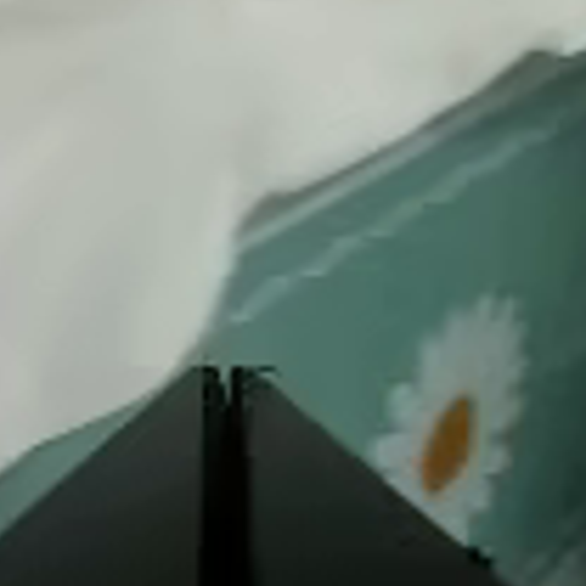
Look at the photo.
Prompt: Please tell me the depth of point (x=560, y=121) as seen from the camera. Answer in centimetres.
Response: 48 cm.

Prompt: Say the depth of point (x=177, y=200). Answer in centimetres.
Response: 33 cm.

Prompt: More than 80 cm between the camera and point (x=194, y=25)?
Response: No.

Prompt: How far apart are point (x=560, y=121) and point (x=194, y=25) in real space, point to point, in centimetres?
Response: 21 cm.

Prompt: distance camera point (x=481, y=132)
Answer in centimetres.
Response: 44 cm.

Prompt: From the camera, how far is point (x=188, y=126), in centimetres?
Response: 32 cm.

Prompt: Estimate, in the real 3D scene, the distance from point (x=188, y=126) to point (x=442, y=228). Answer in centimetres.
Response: 14 cm.

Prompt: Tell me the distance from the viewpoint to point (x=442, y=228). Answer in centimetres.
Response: 44 cm.

